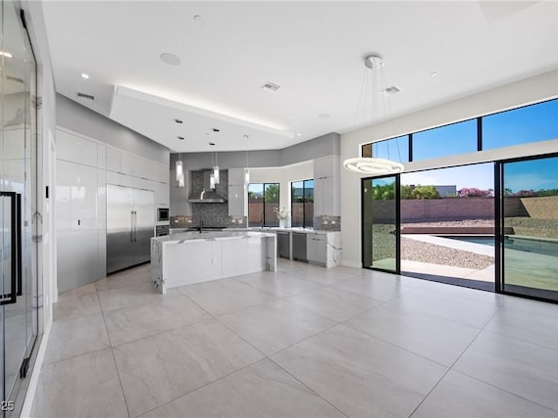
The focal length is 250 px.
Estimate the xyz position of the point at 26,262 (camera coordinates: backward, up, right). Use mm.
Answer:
(-1997, -443, -2076)

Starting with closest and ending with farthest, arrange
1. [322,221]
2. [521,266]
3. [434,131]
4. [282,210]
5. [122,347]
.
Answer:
1. [122,347]
2. [521,266]
3. [434,131]
4. [322,221]
5. [282,210]

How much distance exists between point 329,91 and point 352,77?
53cm

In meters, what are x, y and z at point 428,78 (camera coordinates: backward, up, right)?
(-3.93, 2.01, 2.29)

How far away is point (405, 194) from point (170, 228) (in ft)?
21.7

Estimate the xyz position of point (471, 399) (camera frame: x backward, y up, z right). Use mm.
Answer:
(-1878, -1406, 1408)

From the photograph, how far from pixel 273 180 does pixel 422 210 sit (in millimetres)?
4961

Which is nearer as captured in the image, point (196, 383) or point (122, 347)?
point (196, 383)

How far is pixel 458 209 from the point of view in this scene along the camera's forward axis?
27.6 ft

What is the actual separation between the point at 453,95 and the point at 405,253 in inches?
173

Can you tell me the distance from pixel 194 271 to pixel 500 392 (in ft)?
14.2

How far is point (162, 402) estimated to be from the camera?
179 centimetres

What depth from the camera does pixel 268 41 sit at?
9.80ft

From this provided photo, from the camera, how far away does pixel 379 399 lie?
1854mm

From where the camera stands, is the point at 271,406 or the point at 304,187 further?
the point at 304,187

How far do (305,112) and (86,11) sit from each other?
11.9 ft

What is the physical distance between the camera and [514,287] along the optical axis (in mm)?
4215

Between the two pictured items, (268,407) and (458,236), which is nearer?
(268,407)

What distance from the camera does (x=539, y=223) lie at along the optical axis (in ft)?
13.1

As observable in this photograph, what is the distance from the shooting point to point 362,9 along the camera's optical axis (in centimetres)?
255

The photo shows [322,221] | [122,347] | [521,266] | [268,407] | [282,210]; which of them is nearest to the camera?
[268,407]

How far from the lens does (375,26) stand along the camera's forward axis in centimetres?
279

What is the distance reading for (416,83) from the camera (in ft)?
13.3
